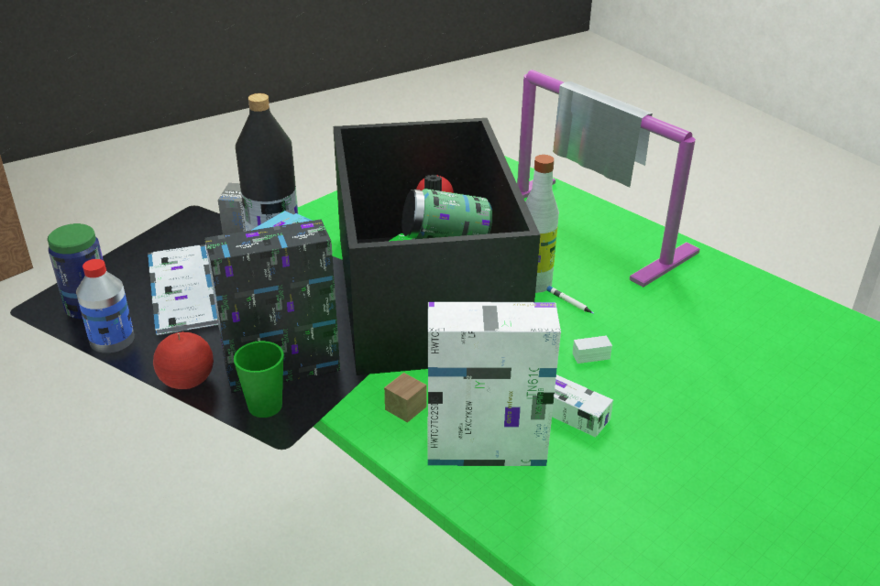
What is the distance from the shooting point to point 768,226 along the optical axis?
3.468 meters

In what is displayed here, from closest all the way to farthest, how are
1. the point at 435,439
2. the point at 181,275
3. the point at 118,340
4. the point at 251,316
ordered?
the point at 435,439 < the point at 251,316 < the point at 118,340 < the point at 181,275

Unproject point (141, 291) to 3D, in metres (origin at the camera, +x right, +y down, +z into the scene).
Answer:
(-0.490, -0.002, 1.528)

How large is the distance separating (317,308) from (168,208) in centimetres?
243.1

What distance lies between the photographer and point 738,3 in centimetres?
424.1

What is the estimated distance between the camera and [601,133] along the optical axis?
157.1 centimetres

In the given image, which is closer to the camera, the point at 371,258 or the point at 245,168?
the point at 371,258

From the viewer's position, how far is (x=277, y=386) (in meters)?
1.262

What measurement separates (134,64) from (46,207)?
2.507ft

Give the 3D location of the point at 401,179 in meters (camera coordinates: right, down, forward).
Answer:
(-0.067, -0.195, 1.603)

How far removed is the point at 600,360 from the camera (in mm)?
1394

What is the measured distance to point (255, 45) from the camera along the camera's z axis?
13.622ft

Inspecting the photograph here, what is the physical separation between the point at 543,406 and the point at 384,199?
0.600 metres

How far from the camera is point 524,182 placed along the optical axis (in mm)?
1777

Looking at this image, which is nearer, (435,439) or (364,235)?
(435,439)

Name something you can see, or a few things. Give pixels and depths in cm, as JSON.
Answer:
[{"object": "gear", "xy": [433, 182], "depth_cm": 149.2}]

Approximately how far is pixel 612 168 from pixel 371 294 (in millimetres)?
533

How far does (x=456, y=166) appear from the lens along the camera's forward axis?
1.603 m
